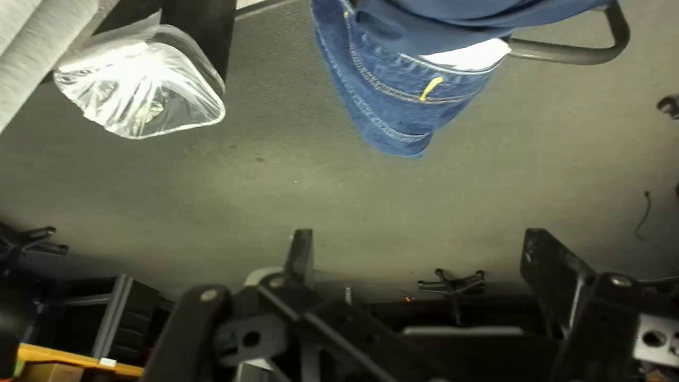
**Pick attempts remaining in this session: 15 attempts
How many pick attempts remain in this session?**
15 attempts

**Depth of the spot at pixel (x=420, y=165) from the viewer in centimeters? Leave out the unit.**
214

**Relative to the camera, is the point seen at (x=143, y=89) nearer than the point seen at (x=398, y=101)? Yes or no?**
No

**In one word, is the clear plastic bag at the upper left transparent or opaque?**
Transparent

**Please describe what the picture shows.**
The picture shows a grey floor viewed from above a black gripper, with a clear plastic bag at the upper left, blue denim and dark blue fabric near a curved bar at the top, and wheeled chair bases in the background.

